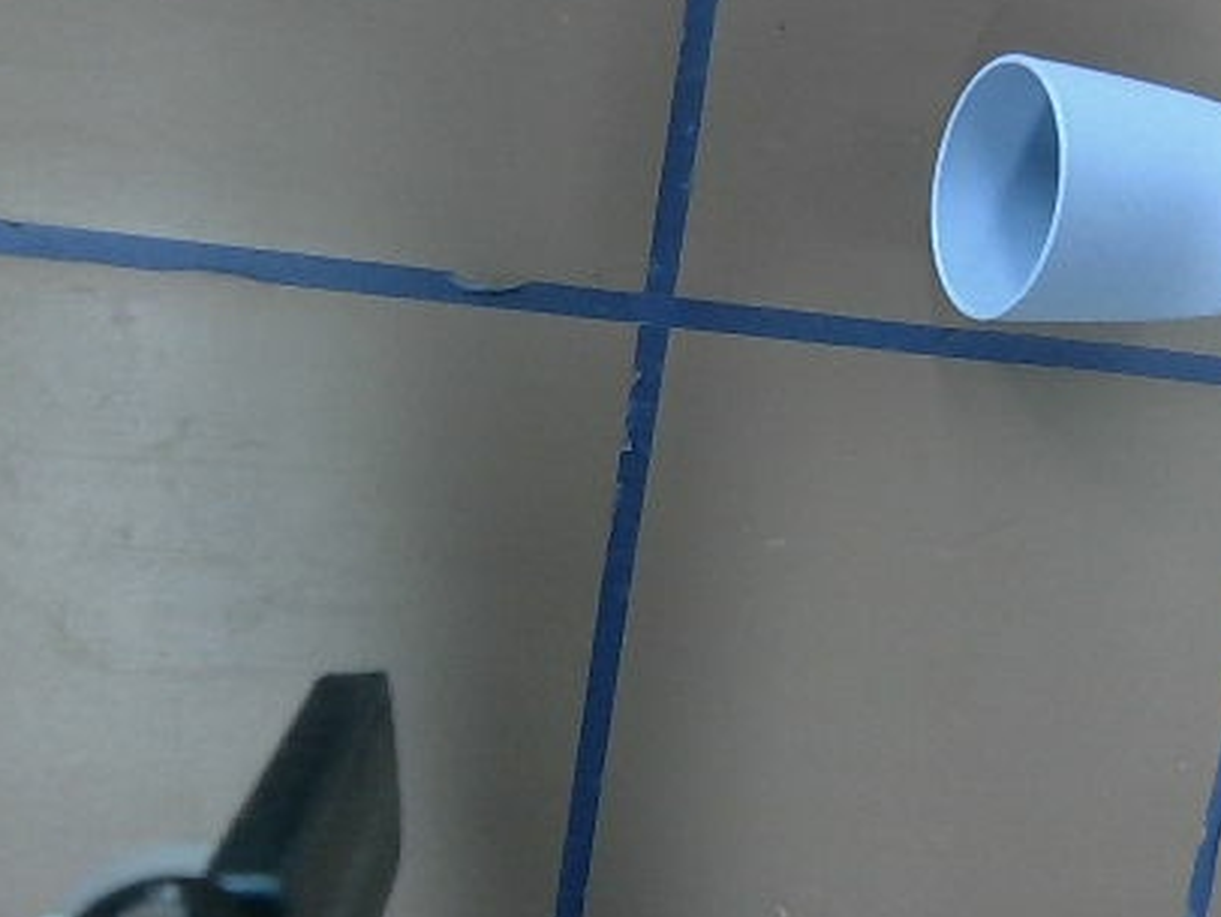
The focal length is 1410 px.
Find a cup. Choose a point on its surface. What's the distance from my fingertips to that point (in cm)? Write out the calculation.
Where the fingertips would meet: pixel (814, 700), depth ≈ 15.9 cm
Cup: pixel (1099, 196), depth ≈ 38.9 cm
Ahead = object depth - fingertip depth = 38.9 - 15.9 = 23.0 cm
Right of the fingertips ≈ 9.5 cm
Down from the fingertips ≈ -8.3 cm
Distance = √(ahead² + right² + down²) = √(23.0² + 9.5² + (-8.3)²) = 26.2 cm
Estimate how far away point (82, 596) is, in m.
0.424
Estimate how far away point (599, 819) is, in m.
0.473
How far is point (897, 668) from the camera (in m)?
0.485
